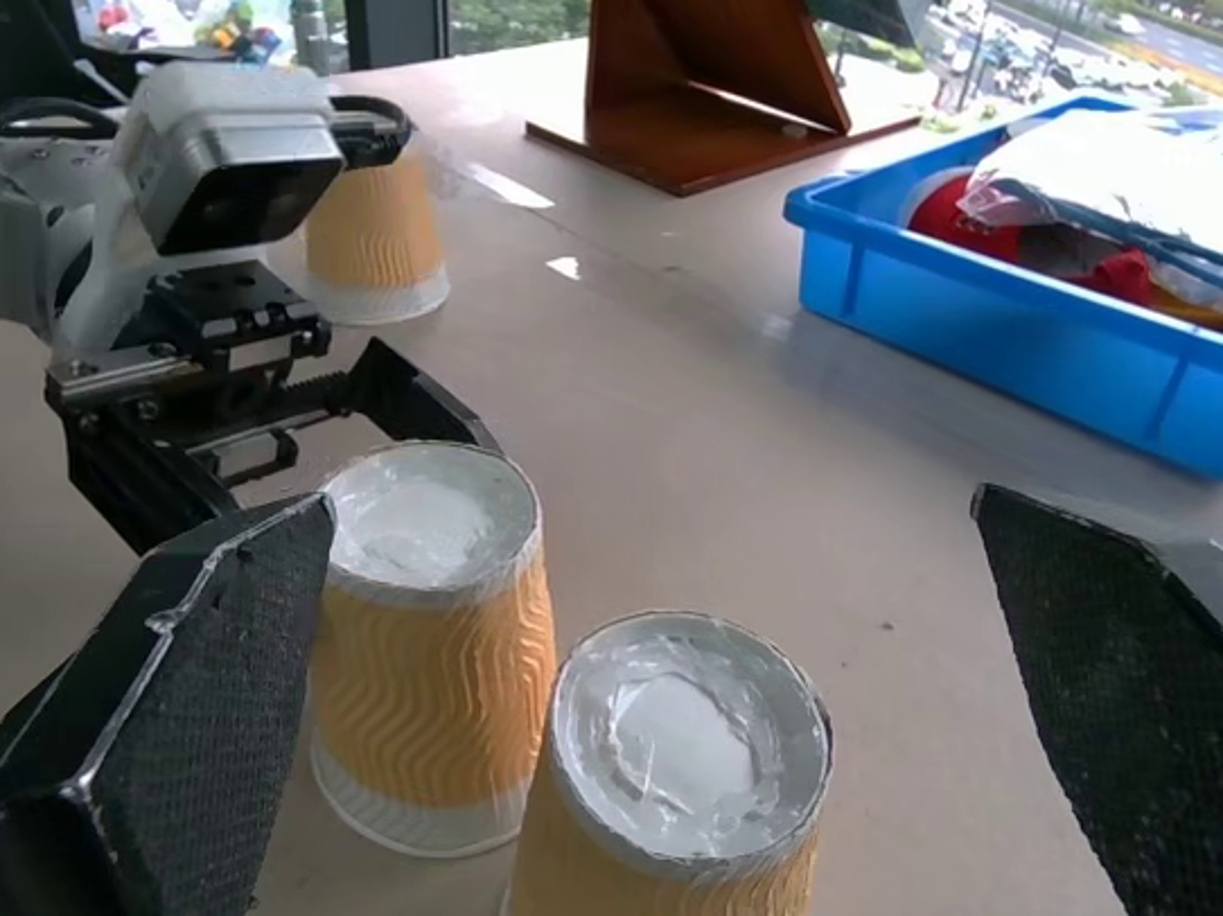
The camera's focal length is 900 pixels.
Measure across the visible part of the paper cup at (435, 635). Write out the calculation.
Physical size ~ 10.4 cm
Edges: (417, 852), (451, 445)
Apparent size = sqrt((451 - 417)**2 + (852 - 445)**2) = 408 px
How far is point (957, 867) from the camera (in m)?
0.23
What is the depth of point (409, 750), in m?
0.21
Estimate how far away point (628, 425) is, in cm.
38.5
